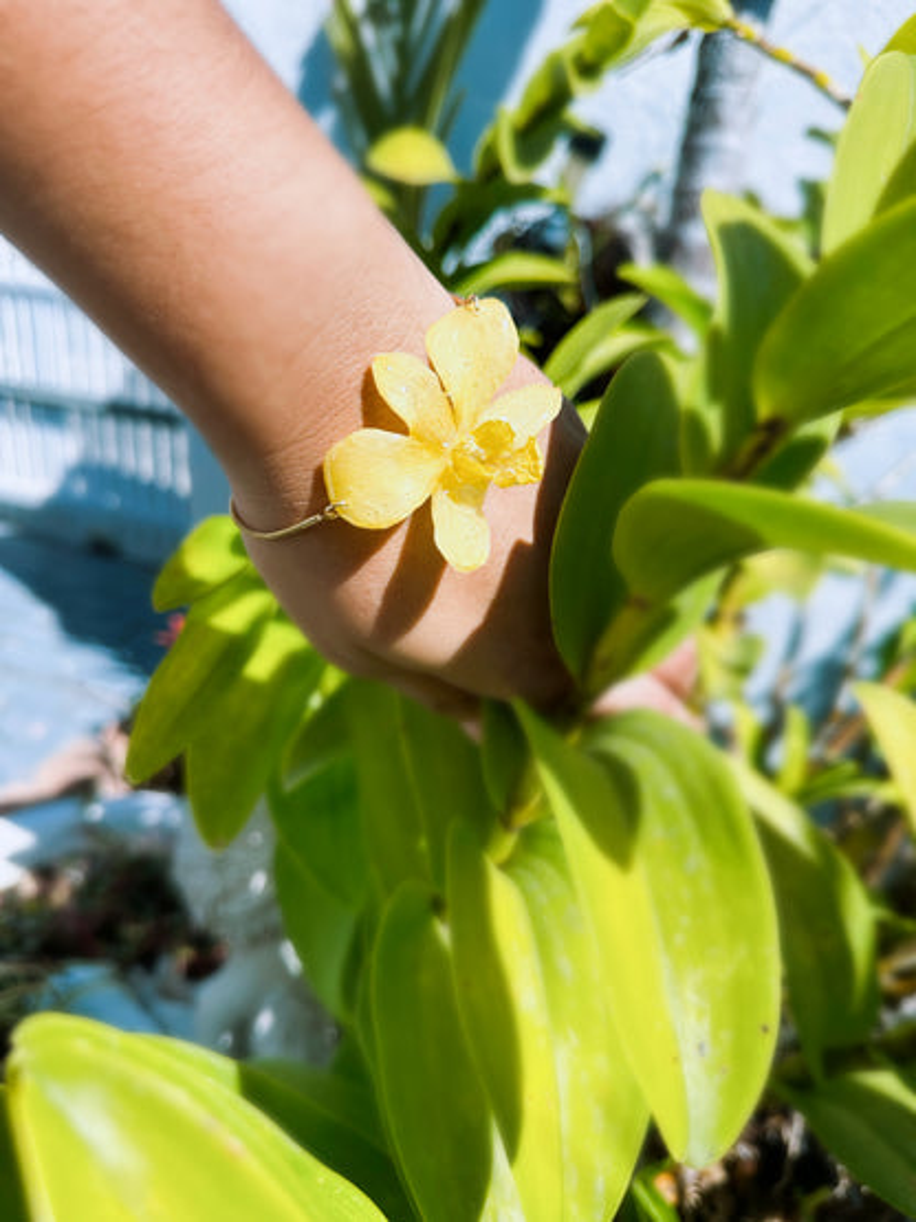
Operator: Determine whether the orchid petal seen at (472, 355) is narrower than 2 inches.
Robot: yes
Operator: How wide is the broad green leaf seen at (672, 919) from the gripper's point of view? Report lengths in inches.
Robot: 1.4 inches
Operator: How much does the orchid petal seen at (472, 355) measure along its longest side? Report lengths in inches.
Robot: 1.0 inches
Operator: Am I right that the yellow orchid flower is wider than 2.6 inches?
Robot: no
